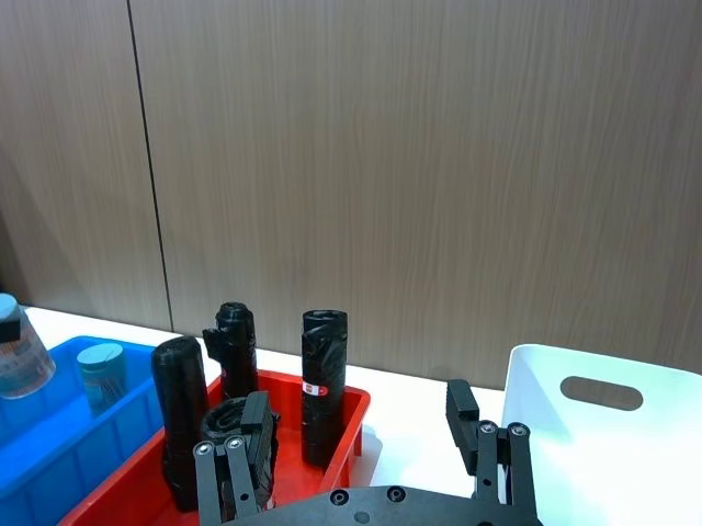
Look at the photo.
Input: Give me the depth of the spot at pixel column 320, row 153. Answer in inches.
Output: 22.5 inches
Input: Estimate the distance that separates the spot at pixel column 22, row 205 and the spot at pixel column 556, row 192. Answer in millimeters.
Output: 859 millimeters
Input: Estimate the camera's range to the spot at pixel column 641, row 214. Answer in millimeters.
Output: 475 millimeters
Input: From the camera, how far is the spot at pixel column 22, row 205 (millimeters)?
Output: 758 millimeters
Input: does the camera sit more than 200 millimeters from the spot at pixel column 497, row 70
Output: yes
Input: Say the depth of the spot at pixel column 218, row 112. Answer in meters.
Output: 0.600 meters
